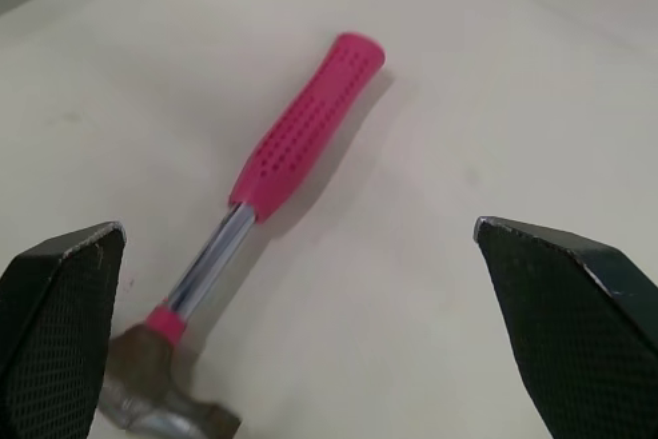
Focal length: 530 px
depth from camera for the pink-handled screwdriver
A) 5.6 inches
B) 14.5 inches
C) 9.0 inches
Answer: A) 5.6 inches
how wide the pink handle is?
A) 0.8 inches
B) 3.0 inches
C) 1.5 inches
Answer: A) 0.8 inches
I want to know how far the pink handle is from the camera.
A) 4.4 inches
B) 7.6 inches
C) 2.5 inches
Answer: B) 7.6 inches
